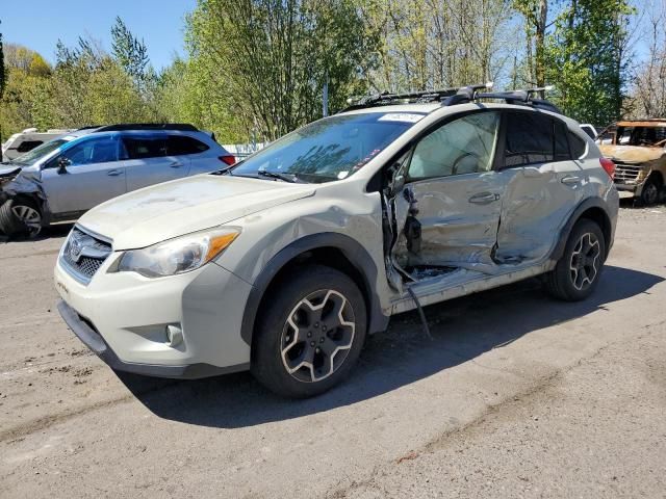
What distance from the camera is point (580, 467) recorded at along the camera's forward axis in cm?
272

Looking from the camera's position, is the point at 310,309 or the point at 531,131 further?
the point at 531,131

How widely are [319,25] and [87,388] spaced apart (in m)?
18.2

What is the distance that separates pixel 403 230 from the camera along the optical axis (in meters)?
3.93

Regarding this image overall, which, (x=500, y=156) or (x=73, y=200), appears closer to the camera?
(x=500, y=156)

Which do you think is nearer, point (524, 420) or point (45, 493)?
point (45, 493)

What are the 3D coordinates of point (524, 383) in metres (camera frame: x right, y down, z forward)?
(1.23, 0.86, 3.60)

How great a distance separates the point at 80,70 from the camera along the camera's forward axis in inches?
1205

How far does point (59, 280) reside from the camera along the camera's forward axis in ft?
11.5

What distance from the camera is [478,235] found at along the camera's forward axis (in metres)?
4.37

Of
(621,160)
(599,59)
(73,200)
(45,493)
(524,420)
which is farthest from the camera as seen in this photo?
(599,59)

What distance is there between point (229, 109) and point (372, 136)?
19163 millimetres

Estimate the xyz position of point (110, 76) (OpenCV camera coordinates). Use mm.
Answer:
(-11728, -9146, 29719)

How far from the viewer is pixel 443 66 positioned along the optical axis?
19359 mm

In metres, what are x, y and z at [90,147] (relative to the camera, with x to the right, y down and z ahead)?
(-4.11, -1.73, 9.52)

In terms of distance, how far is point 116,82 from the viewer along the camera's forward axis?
29828 millimetres

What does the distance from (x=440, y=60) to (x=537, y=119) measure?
50.0ft

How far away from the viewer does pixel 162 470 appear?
2.69m

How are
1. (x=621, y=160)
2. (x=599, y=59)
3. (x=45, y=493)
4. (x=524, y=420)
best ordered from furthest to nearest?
1. (x=599, y=59)
2. (x=621, y=160)
3. (x=524, y=420)
4. (x=45, y=493)

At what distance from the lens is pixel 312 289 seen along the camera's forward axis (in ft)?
10.5

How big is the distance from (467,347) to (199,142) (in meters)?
7.52

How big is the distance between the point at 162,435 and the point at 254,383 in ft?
2.40

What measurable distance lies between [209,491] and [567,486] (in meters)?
1.63
